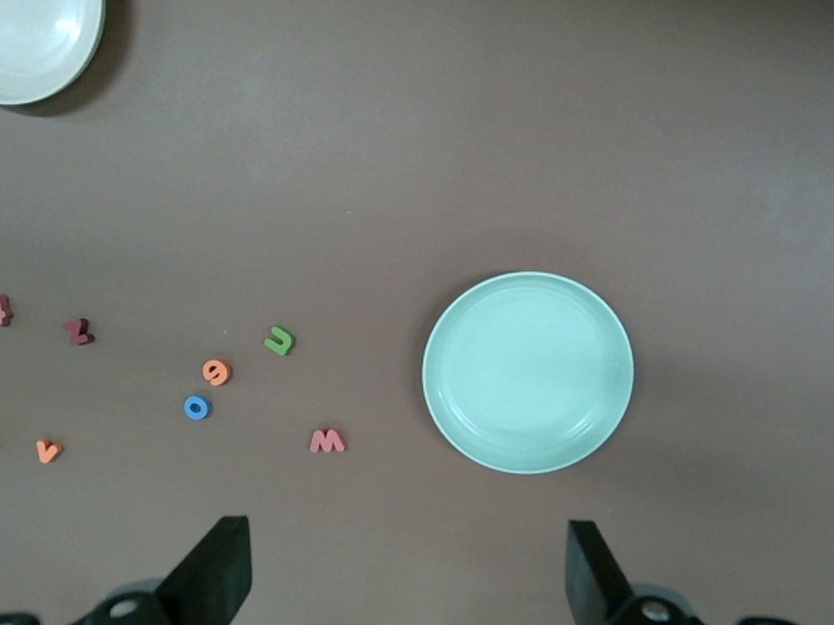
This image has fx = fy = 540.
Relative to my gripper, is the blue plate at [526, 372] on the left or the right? right
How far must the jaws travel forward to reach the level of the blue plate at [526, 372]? about 36.3 cm
